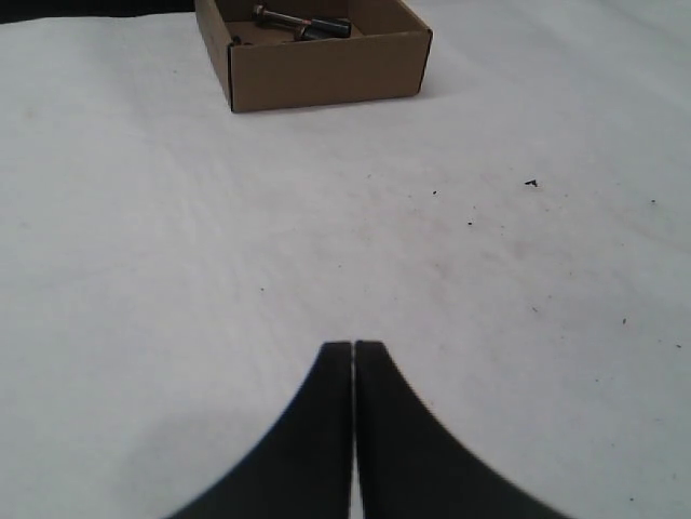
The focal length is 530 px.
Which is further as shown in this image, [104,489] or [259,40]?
[259,40]

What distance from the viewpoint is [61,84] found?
0.379m

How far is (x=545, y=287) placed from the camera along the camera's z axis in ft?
0.933

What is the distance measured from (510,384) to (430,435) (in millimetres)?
174

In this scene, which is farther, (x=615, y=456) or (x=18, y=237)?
(x=18, y=237)

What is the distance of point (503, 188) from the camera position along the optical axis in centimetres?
34.6

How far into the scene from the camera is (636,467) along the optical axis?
0.216 m

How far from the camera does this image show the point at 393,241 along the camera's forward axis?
0.977 ft

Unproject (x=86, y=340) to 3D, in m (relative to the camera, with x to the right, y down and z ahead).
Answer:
(-0.112, 0.045, 0.233)

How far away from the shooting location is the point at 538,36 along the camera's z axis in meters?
0.541

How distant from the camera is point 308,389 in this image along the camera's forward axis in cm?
9.3

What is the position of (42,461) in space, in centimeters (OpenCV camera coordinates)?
(-11.0, 8.1, 19.5)

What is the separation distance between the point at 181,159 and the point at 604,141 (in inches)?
11.99

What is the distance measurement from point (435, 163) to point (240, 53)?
0.147 m

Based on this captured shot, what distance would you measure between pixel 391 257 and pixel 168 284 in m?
0.115

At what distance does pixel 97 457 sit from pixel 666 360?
9.93 inches

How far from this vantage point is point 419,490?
0.065m

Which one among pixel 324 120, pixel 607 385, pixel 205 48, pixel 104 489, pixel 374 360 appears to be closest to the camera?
pixel 374 360

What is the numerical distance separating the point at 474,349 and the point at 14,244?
0.758ft

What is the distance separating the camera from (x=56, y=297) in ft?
0.812

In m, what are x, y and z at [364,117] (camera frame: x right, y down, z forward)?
(0.013, -0.088, 0.392)

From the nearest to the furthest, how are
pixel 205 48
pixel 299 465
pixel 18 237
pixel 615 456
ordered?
pixel 299 465, pixel 615 456, pixel 18 237, pixel 205 48

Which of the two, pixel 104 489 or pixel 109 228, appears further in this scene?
pixel 109 228
